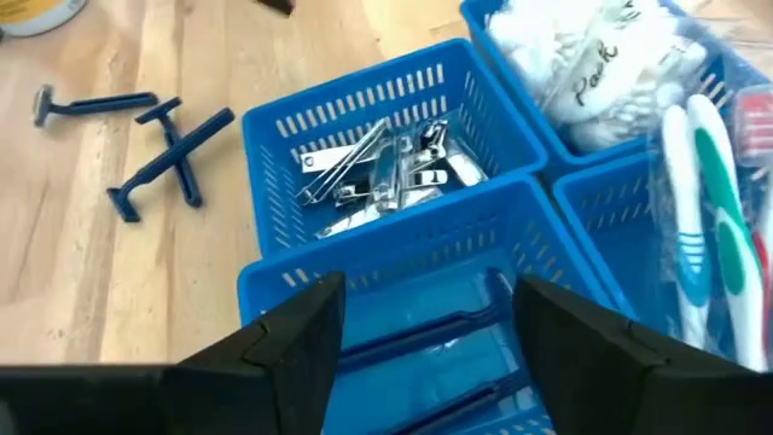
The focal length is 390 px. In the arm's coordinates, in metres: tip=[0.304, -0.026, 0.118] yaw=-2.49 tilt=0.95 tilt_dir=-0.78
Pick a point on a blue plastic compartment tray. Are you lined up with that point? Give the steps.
Blue plastic compartment tray: at (414, 264)
Going straight down, the gripper lands at: (450, 372)
Gap right in the picture: about -0.014 m
Gap up in the picture: about 0.054 m
Picture right, in the arm's axes = (cos(yaw), sin(yaw)) = (cos(-2.49), sin(-2.49)) = (-0.795, -0.606)
Picture up, in the arm's axes = (-sin(yaw), cos(yaw)) = (0.606, -0.795)
Move = gap right * picture right + gap up * picture up = -0.014 * (-0.795, -0.606) + 0.054 * (0.606, -0.795) = (0.044, -0.034) m
New position = tip + move = (0.304, -0.026) + (0.044, -0.034) = (0.348, -0.060) m
Length of the move = sqrt(0.044^2 + (-0.034)^2) = 0.056 m
Lined up (within 0.02 m)? 0.056 >= 0.02, so no
